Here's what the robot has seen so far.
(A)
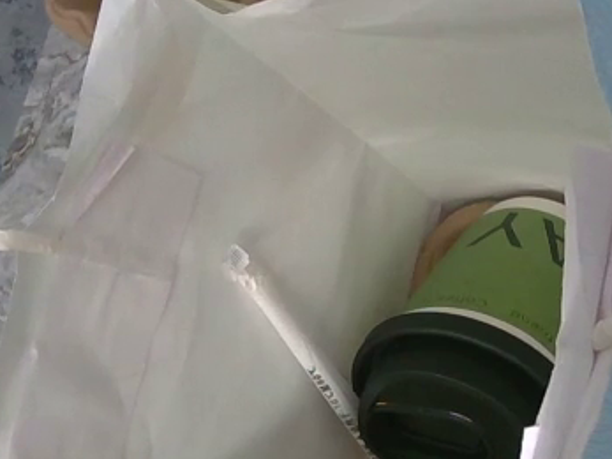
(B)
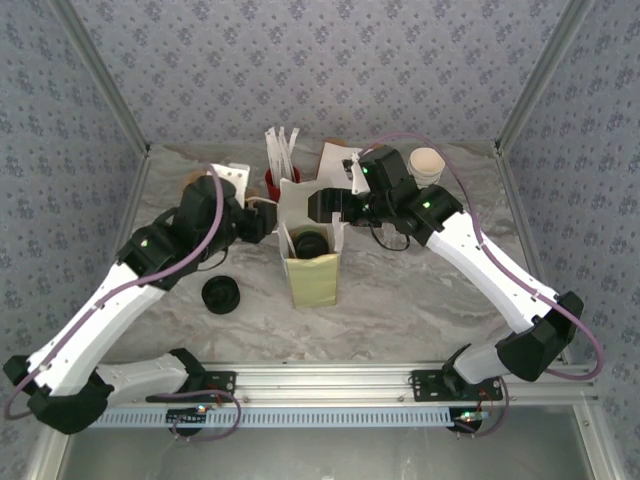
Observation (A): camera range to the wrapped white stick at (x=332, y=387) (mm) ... 267
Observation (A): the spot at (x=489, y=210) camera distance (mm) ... 312
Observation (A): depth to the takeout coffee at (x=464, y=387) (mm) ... 235
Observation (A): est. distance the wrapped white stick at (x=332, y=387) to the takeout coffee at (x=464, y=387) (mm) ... 55
